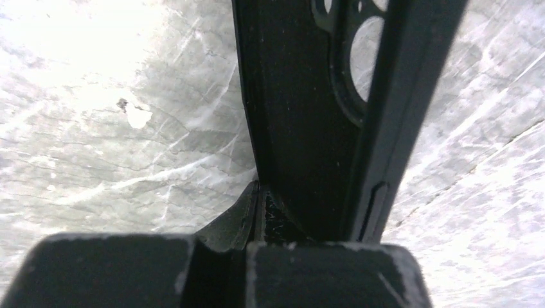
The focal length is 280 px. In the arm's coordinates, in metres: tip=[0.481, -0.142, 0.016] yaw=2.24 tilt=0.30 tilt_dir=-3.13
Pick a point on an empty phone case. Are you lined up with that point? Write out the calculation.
Empty phone case: pixel (302, 128)
Where the gripper would land: (259, 185)
Gap right in the image ≈ 0.012 m
Gap up in the image ≈ 0.051 m
Image right, in the arm's axes = (cos(yaw), sin(yaw)) = (cos(2.24), sin(2.24)) = (-0.620, 0.784)
Image up, in the arm's axes = (-sin(yaw), cos(yaw)) = (-0.784, -0.620)
Move = gap right · image right + gap up · image up = 0.012 · (-0.620, 0.784) + 0.051 · (-0.784, -0.620) = (-0.047, -0.022) m
Target = tip + move = (0.481, -0.142) + (-0.047, -0.022) = (0.434, -0.164) m
Distance to move = √((-0.047)² + (-0.022)²) = 0.052 m
Lined up (within 0.02 m)? 0.052 ≥ 0.02, so no
